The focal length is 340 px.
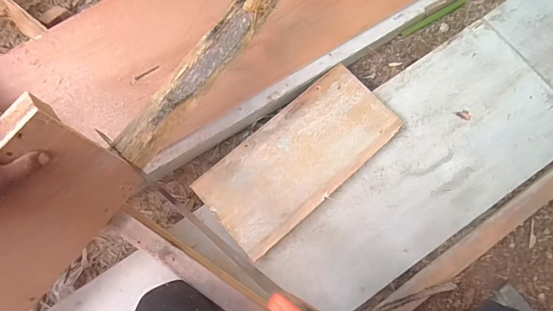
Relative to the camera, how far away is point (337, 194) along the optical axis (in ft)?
2.035

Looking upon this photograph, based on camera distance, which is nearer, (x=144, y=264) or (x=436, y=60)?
(x=144, y=264)

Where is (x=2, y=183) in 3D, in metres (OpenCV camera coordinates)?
(-0.303, 0.031, 0.377)

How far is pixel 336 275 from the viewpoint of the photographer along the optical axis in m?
0.596

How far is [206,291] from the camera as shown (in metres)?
0.534

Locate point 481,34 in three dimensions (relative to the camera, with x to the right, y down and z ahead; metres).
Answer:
(0.401, -0.237, 0.669)

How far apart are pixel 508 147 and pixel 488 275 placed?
0.235 m

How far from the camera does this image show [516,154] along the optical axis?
623 mm

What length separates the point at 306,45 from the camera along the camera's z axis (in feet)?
2.234

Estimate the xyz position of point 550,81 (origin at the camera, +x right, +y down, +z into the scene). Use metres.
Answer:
(0.515, -0.139, 0.641)

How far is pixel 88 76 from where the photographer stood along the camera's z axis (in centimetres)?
65.8

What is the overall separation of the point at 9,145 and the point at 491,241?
0.754 m

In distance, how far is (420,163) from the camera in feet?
2.076

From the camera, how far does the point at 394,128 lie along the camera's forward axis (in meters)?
0.627

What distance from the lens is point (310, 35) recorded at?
68.3 cm

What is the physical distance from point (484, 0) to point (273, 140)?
544 mm

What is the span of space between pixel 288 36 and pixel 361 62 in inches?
6.30

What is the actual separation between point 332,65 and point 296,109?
0.376ft

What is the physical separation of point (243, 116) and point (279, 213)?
0.196 metres
